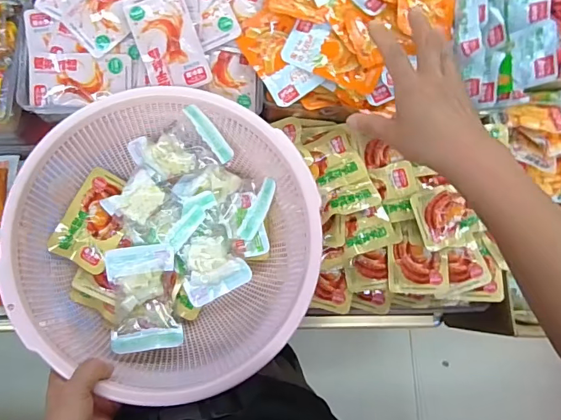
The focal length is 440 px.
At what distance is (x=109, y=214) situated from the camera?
0.497m

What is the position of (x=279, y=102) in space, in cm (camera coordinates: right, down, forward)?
(-0.6, -13.1, 55.2)

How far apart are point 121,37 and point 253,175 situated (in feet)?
0.784

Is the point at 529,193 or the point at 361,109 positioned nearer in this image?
the point at 529,193

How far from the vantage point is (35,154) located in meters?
0.418

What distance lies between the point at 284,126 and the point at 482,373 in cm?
122.7

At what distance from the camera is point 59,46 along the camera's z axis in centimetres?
51.9

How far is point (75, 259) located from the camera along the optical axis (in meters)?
0.475

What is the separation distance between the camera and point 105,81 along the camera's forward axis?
52.9cm

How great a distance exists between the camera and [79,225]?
48.3 centimetres

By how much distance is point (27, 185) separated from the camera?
0.416m

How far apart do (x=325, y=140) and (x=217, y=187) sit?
16.1cm

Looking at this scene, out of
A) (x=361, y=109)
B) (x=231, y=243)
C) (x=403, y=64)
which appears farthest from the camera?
(x=361, y=109)

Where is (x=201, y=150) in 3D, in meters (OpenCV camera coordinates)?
(-0.096, -0.069, 0.513)

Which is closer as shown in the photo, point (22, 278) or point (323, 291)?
point (22, 278)

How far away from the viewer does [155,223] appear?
19.49 inches

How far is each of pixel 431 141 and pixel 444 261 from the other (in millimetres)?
229

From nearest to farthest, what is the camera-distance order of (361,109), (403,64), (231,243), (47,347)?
(47,347) < (403,64) < (231,243) < (361,109)

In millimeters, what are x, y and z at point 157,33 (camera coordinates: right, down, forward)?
(-151, -214, 522)

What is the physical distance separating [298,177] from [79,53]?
319 mm

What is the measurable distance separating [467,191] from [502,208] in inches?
1.12

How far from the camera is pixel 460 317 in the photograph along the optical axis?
2.476 feet

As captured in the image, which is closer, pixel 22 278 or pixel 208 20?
pixel 22 278
